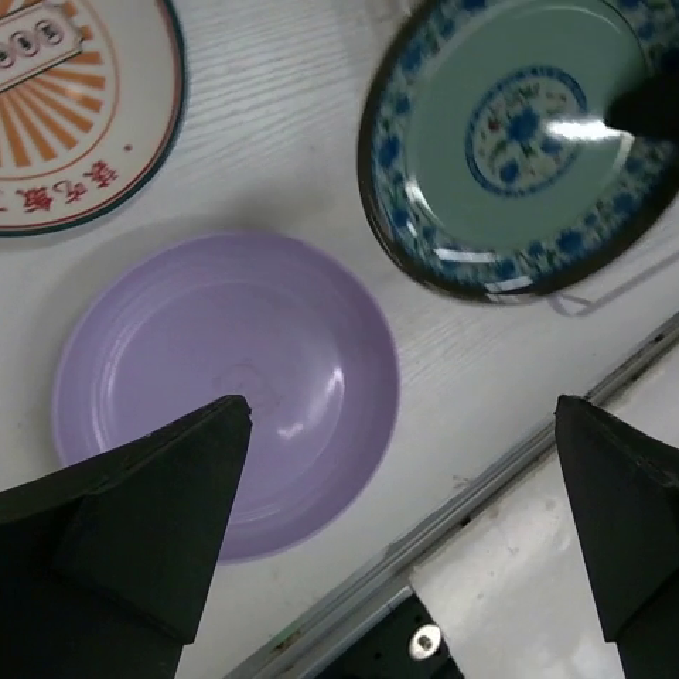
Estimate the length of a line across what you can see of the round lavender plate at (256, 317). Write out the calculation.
Actual span ≈ 19.3 cm
Opposite edges: (97, 299), (374, 469)
Span in pixels = √((374 - 97)² + (469 - 299)²) = 325 px
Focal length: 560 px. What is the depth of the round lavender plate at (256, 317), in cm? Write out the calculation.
Depth = focal length · actual span / span in pixels = 560 · 19.3 / 325 = 33.3 cm
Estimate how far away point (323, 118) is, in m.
0.348
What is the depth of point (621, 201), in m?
0.254
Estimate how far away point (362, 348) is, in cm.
37.1
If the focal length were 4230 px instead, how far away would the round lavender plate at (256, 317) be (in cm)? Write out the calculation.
Depth = focal length · actual span / span in pixels = 4230 · 19.3 / 325 = 251.2 cm
